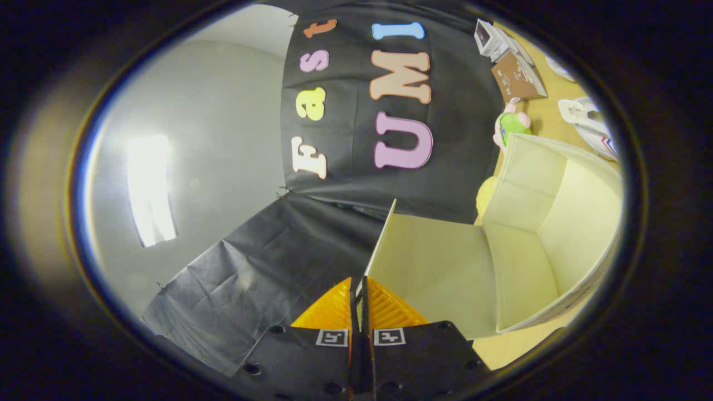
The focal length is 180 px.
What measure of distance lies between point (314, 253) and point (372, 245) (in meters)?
0.319

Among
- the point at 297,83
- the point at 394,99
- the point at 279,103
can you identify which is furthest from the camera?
the point at 279,103

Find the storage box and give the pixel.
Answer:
(549, 222)

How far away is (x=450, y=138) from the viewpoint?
0.754 m

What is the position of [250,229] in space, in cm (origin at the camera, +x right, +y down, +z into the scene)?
(-75.3, 17.2, 107.6)

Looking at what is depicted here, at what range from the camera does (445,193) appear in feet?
2.972

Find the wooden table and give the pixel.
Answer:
(549, 114)

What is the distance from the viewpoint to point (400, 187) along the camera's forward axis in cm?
99.7

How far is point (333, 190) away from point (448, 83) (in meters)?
1.004

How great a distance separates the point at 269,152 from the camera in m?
1.224

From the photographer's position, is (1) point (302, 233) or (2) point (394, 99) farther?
(1) point (302, 233)

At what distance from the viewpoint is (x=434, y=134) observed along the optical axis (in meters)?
0.775

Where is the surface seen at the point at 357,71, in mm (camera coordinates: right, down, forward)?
(-16, -832, 707)

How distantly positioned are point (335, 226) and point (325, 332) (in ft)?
3.411

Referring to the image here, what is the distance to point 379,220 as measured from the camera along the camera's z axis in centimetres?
111.4

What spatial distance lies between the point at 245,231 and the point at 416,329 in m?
1.290

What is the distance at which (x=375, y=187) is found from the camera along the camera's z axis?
105.5 cm

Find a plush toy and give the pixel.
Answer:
(511, 125)

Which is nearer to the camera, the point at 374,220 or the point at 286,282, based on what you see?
the point at 286,282

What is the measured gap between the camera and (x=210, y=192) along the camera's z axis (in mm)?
1032
